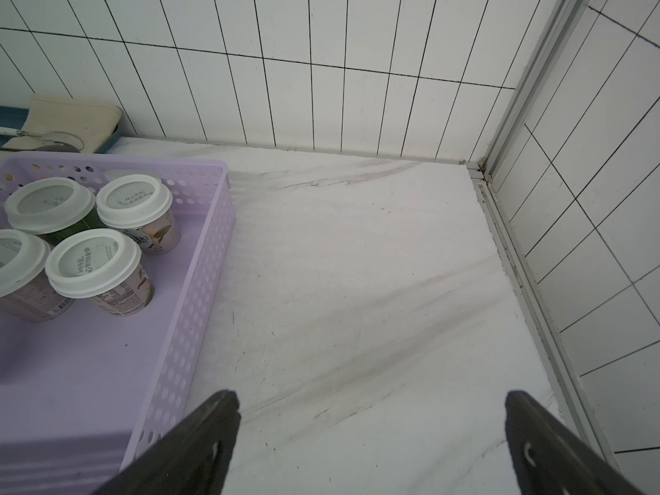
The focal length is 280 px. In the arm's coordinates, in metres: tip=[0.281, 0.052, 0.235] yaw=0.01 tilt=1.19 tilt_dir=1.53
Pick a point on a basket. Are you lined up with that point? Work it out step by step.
Basket: pixel (191, 278)
Spot straight below the gripper: (343, 472)
Error right in the image: about -0.163 m
Error up in the image: about 0.132 m
Image right, in the arm's axes = (cos(yaw), sin(yaw)) = (cos(0.01), sin(0.01)) = (1.000, 0.010)
Image up, in the arm's axes = (-sin(yaw), cos(yaw)) = (-0.010, 1.000)
Move = error right * image right + error up * image up = -0.163 * (1.000, 0.010) + 0.132 * (-0.010, 1.000) = (-0.164, 0.130) m
Target = tip + move = (0.281, 0.052) + (-0.164, 0.130) = (0.117, 0.182) m
Length of the move = sqrt((-0.164)^2 + 0.130^2) = 0.209 m
Lined up (within 0.02 m)? 0.209 >= 0.02, so no
